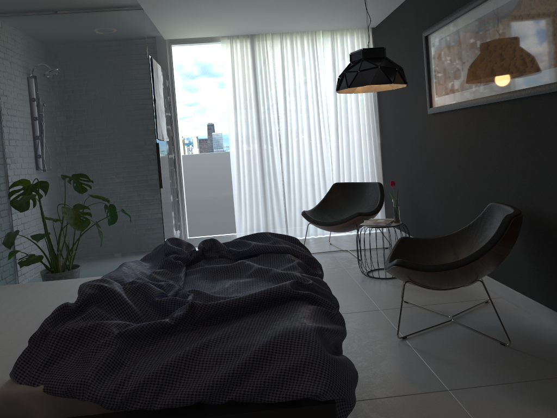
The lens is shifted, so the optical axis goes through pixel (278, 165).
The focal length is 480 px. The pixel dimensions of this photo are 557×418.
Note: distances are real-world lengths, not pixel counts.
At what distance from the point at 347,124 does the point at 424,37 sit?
70.4 inches

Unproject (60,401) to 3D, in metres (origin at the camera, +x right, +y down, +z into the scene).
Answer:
(-0.71, 0.76, 1.56)

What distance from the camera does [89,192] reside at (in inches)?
179

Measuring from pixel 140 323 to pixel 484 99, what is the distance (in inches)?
103

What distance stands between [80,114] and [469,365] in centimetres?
383

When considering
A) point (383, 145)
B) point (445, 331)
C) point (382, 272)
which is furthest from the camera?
point (383, 145)

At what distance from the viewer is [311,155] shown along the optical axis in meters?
5.81

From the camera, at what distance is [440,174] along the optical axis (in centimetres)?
419

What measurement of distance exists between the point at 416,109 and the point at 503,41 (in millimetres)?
1613

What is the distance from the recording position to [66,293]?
104 inches

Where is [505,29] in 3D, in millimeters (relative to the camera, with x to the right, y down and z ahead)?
(1418, -855, 3000)

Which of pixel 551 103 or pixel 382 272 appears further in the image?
pixel 382 272

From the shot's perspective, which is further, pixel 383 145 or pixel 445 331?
pixel 383 145

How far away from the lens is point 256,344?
5.34 feet

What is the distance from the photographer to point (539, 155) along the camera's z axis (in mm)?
2768

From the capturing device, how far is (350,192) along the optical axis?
5.33 metres

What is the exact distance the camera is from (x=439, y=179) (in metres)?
4.22

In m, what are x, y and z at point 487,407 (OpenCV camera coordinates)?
(0.88, 1.01, 2.01)

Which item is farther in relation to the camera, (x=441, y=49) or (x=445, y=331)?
(x=441, y=49)

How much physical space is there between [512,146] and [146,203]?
3.19 m

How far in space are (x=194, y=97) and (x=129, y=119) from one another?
1.39 meters

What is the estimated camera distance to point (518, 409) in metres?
1.99

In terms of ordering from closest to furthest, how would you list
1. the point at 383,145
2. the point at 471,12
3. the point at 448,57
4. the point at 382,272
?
1. the point at 471,12
2. the point at 448,57
3. the point at 382,272
4. the point at 383,145
